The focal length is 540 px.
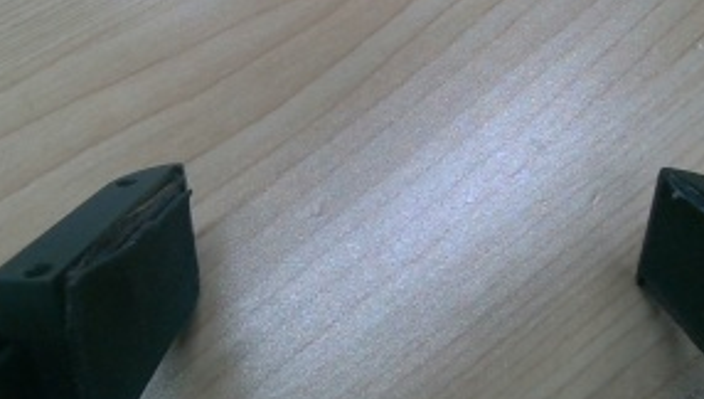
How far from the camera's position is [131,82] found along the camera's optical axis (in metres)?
0.12

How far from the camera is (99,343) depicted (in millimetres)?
68

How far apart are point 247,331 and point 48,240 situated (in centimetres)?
4.1

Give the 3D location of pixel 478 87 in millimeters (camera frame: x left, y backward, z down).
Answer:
(-29, -121, -25)

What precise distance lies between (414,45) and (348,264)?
2.18 inches

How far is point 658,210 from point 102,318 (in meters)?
0.09

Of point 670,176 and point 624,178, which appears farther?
point 624,178

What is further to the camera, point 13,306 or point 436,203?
point 436,203

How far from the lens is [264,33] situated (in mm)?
128

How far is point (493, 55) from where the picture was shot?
12.4cm

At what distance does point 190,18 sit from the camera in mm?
131

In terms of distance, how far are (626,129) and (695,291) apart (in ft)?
0.16

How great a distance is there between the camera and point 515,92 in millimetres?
120

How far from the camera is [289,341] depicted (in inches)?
3.92

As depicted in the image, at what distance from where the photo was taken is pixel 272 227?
10.9cm

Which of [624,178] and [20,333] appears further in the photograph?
[624,178]

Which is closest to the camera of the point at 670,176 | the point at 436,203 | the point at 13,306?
the point at 13,306

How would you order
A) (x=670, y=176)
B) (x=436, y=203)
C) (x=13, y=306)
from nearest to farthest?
(x=13, y=306) < (x=670, y=176) < (x=436, y=203)

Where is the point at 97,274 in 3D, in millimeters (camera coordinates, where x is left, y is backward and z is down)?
(31, -67, 9)

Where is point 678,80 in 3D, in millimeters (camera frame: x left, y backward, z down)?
(-76, -120, -28)

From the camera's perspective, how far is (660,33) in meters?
0.13

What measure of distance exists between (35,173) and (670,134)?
13.7 cm

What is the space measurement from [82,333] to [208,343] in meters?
0.04
